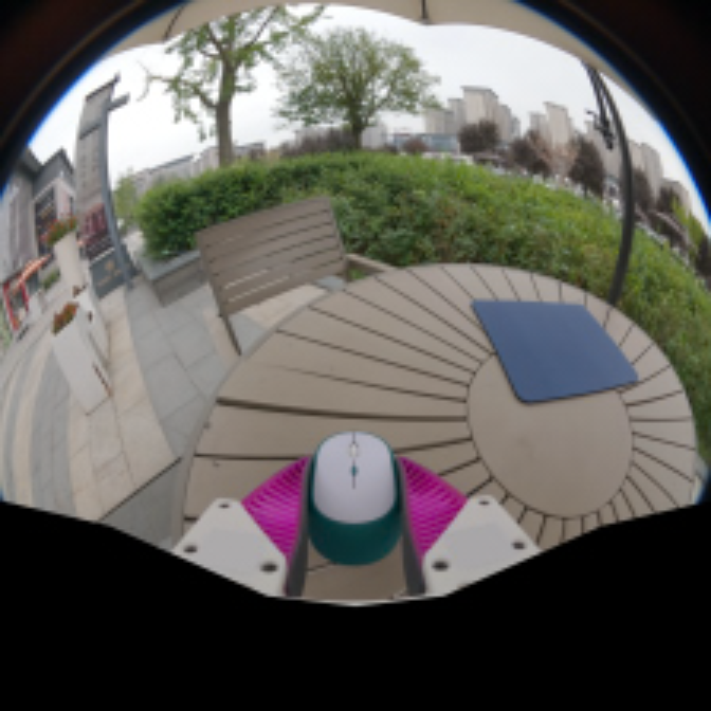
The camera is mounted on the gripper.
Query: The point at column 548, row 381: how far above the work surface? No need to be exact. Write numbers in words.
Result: Zero centimetres.
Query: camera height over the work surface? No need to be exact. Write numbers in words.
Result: Twenty-one centimetres.
